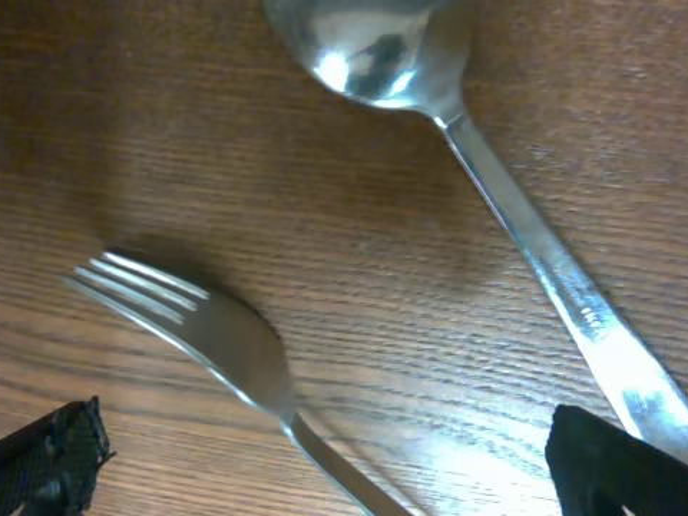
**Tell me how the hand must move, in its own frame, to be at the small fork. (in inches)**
Left by 1.3 inches, up by 0.0 inches, forward by 1.5 inches.

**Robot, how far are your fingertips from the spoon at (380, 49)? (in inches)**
Roughly 3.5 inches.

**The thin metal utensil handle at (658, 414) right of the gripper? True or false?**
True.

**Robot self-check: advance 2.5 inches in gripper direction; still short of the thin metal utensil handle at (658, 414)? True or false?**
False.

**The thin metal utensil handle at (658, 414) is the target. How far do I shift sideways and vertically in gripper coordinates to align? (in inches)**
Right by 3.7 inches, down by 0.9 inches.

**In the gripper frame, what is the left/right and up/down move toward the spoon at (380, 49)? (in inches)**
Right by 0.6 inches, up by 2.8 inches.

